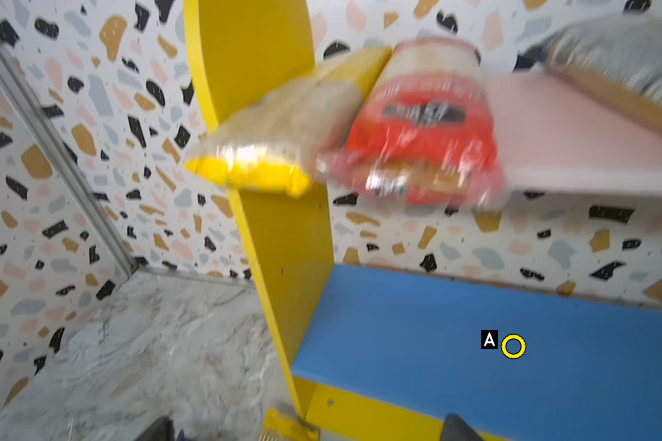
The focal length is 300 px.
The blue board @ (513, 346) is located 37 cm from the end effector's fingertips.
